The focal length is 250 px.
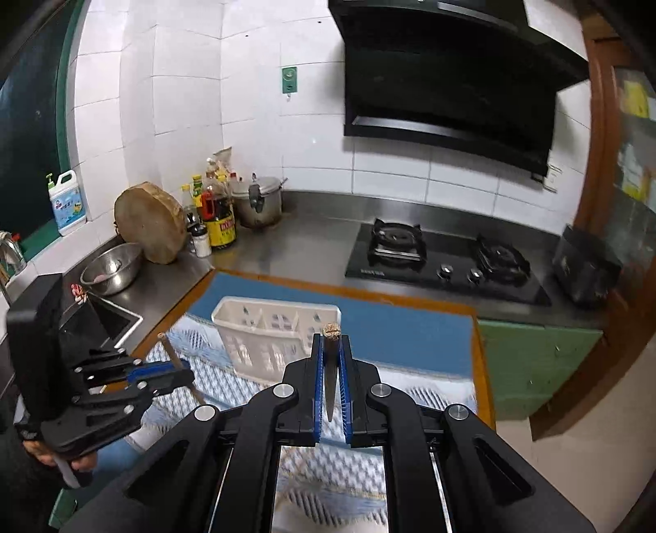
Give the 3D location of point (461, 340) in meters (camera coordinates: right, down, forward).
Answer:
(0.291, 0.132, 0.478)

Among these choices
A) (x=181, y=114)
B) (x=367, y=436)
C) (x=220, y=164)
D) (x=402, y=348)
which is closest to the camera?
(x=367, y=436)

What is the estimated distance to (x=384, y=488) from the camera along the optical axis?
26.4 centimetres

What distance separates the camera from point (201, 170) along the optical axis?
38.03 inches

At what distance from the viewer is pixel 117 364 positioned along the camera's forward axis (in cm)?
15.3

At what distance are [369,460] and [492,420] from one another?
23.9 cm

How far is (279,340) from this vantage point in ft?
1.14

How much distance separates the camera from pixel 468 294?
0.68 m

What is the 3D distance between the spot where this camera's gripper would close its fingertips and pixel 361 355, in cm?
37.2

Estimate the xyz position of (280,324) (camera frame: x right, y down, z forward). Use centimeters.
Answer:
(-7.7, 7.6, 41.6)

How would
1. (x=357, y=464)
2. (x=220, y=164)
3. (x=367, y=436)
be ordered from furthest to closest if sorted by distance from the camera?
(x=220, y=164)
(x=357, y=464)
(x=367, y=436)

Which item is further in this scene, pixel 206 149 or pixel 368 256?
pixel 206 149

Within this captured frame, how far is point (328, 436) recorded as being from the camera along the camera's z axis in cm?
34.1

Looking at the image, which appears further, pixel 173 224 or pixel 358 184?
pixel 358 184

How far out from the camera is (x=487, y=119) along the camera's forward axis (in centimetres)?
66.7

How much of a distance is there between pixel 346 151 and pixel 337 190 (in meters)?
0.18

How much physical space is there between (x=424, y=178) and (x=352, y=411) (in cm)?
107.8

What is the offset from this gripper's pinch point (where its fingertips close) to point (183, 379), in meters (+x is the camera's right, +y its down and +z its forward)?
(-0.120, 0.047, 0.045)

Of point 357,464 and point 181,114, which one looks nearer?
point 357,464

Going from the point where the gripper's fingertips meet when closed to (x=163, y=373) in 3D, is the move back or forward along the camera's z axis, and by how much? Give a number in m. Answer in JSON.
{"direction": "forward", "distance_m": 0.037}

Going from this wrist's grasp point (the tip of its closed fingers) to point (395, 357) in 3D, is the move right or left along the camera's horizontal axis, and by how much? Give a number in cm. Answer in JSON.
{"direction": "right", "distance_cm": 13.4}

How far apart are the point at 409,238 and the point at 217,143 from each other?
0.98 metres

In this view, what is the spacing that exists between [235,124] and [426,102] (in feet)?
2.83

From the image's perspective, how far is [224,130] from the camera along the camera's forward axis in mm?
1024

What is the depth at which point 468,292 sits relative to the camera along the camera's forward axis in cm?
68.3

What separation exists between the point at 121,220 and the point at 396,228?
3.573 feet

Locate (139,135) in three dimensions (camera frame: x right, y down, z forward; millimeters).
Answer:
(-732, -562, 659)
